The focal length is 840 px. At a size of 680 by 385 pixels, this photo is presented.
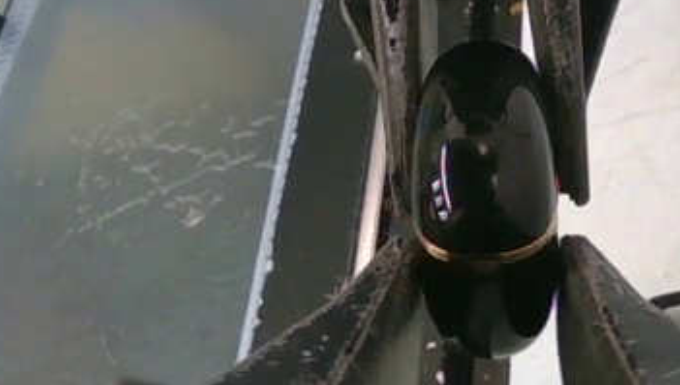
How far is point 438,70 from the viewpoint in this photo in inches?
5.53

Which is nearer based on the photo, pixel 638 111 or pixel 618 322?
pixel 618 322

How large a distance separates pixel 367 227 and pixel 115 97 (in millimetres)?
294

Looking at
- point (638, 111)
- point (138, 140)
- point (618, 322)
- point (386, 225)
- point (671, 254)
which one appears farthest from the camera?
point (138, 140)

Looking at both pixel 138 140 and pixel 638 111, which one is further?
pixel 138 140

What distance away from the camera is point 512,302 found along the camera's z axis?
12.5cm

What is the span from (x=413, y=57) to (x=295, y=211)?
0.359 metres

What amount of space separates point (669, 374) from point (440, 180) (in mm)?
51

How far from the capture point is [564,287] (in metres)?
0.121

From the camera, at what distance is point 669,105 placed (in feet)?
1.301

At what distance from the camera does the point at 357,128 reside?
1.671 ft

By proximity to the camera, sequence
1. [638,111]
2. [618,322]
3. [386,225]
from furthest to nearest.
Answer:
[386,225] > [638,111] > [618,322]

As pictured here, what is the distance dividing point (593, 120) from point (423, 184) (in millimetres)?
317

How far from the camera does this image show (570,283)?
0.117 m

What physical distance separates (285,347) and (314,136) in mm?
433

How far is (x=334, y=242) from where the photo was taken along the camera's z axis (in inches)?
18.71

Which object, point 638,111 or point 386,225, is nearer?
point 638,111

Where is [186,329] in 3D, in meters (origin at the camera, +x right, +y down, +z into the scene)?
(-0.085, 0.079, 0.511)

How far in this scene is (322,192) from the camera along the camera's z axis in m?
0.500

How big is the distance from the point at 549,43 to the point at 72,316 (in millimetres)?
490

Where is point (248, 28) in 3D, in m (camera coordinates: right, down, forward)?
(-0.064, -0.121, 0.626)

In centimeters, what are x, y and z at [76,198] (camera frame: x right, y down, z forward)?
(-18.4, 0.3, 63.9)

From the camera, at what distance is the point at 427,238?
4.92 inches
